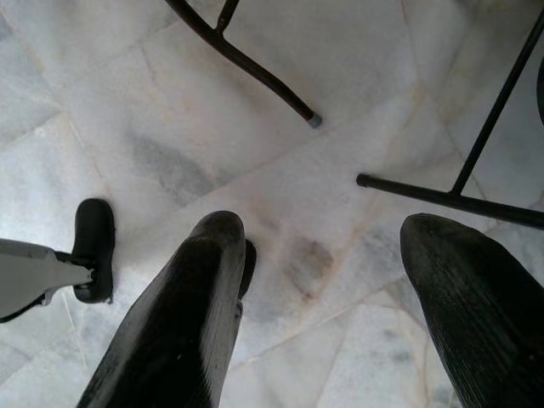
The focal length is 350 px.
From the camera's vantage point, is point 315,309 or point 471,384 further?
point 315,309

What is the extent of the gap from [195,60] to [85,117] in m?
0.24

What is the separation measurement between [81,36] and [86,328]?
1.848 ft

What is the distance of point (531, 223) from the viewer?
16.17 inches

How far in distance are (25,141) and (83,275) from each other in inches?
12.06

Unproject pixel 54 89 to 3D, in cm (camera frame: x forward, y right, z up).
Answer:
(65.7, -42.0, 21.9)

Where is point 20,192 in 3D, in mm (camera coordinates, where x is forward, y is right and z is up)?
(657, -484, 20)

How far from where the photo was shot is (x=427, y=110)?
2.170 feet

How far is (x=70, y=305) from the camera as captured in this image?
654 millimetres

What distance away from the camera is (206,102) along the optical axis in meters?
0.66

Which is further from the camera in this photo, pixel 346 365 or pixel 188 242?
pixel 346 365

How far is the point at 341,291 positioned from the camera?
25.96 inches

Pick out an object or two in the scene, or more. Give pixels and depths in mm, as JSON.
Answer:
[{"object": "floor", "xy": [170, 127], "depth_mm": 657}]

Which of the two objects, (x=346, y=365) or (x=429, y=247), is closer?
(x=429, y=247)

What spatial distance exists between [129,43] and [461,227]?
2.398 ft

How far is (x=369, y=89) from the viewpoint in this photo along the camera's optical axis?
0.66 meters

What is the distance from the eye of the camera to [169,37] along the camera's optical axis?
0.66m

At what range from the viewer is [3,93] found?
2.157 ft
